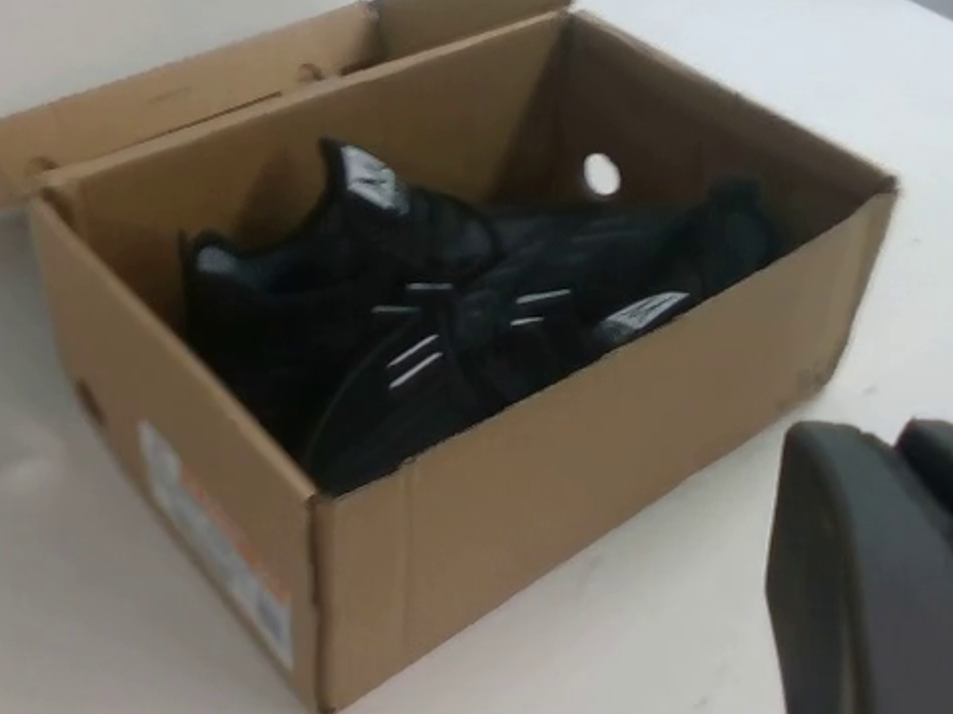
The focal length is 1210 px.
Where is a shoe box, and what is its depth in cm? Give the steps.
Location: (469, 76)
Edge pixels: (105, 441), (674, 62)
Span in pixels = sqrt((674 - 105)^2 + (441 - 62)^2) = 684 px
Actual span: about 33.7 cm
Distance from the camera = focal length * actual span / span in pixels = 1210 * 33.7 / 684 = 59.6 cm
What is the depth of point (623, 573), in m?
0.523
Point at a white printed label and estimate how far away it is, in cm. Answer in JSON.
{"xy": [194, 511], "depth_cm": 48.0}
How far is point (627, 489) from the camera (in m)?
0.524
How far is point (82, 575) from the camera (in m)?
0.509
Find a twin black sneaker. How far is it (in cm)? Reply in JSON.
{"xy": [411, 312], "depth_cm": 55.6}
